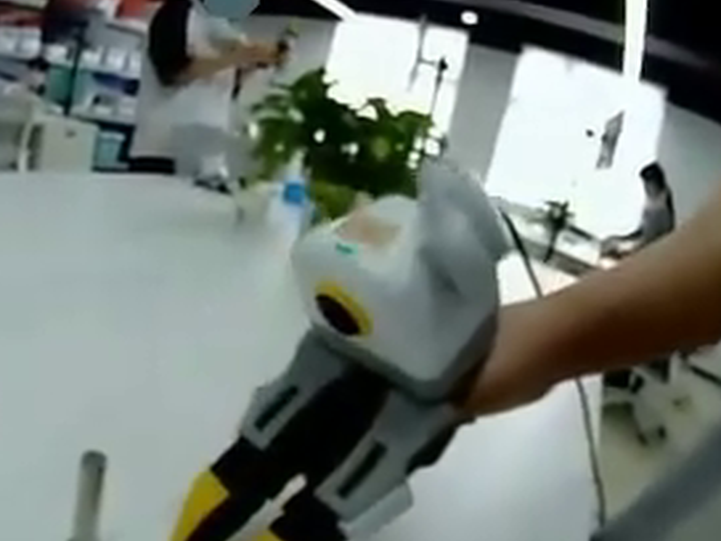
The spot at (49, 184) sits 103.4 centimeters from the camera.
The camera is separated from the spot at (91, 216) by 86.4 centimeters.
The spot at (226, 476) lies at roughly 23.0 centimeters from the camera.
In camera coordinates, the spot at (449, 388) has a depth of 22.4 centimeters.
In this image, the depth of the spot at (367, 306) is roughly 20.1 centimeters.
